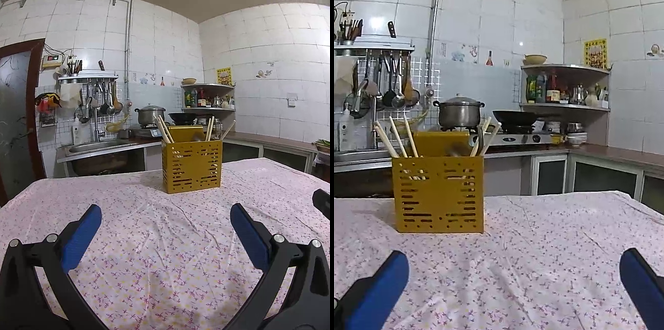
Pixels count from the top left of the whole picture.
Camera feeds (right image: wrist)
1. Let me know the depth of the counter at [658, 165]. (in m) No need to be exact.
1.2 metres.
2. So how far away from us is pixel [589, 42] in this picture, in m? No need to be exact.
2.1 metres.
3. Could you estimate how far pixel [434, 65] is from the camera, in m? No need to be exact.
1.6 metres.
4. Which of pixel [556, 154] or pixel [375, 140] is the shorter distance from the camera?
Pixel [375, 140].
5. I'd like the distance from the camera to pixel [366, 19]. (in m) No need to be exact.
1.3 metres.
6. Can you measure pixel [589, 42] to pixel [492, 1], in m? No need to be exact.
0.9 metres.
7. Along the viewing direction, how far away is pixel [492, 1], in m? No need to be exact.
1.8 metres.
